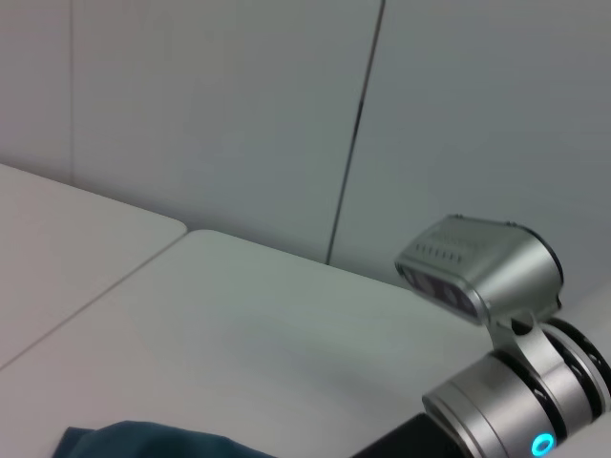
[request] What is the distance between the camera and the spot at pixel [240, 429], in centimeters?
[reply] About 46.9 centimetres.
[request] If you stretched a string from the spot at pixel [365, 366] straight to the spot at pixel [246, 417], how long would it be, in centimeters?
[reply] approx 13.7 centimetres
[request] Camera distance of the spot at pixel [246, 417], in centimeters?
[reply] Looks like 48.2 centimetres.
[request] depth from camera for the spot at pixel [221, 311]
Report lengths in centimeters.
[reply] About 61.1 centimetres.
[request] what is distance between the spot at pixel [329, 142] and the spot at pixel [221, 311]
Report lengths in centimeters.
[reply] It comes to 24.4 centimetres.
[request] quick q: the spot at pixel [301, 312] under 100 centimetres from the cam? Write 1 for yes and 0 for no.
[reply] 1
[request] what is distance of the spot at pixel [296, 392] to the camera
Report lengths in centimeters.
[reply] The spot at pixel [296, 392] sits about 51.7 centimetres away.
